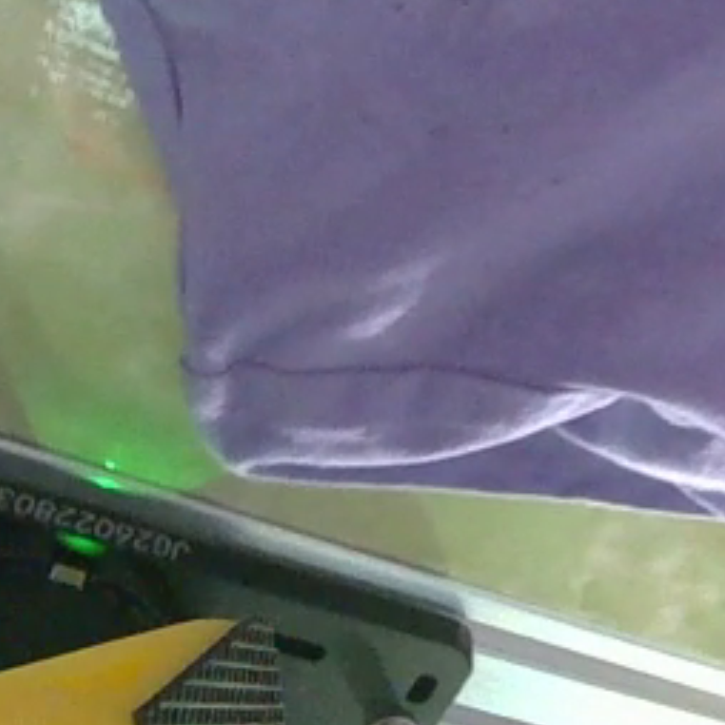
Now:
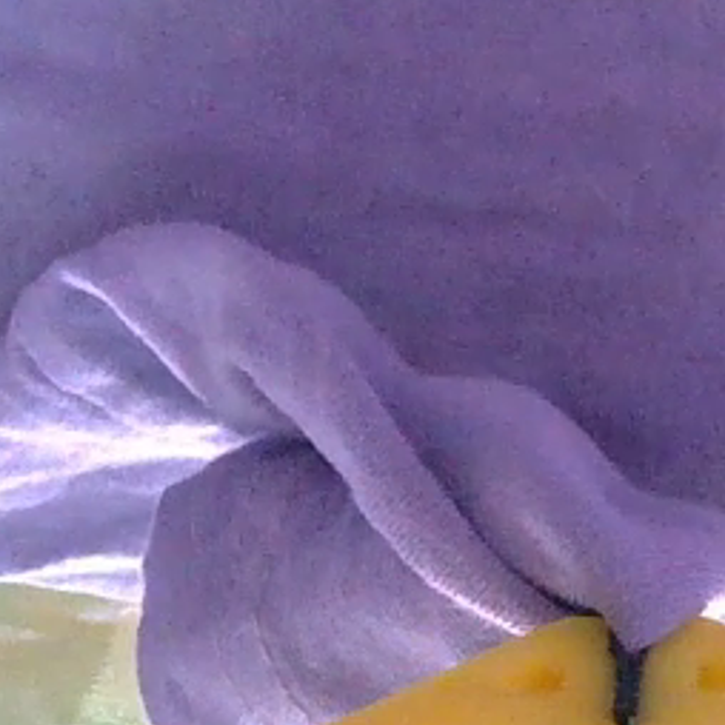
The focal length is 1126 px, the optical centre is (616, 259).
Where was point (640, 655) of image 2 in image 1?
on the gripper
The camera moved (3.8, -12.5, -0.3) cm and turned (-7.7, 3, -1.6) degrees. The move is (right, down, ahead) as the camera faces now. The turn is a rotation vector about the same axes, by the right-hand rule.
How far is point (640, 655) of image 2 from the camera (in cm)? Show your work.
Same point in image 1: it moves with the camera, so can't triangulate
Depth ≈ 8.2 cm
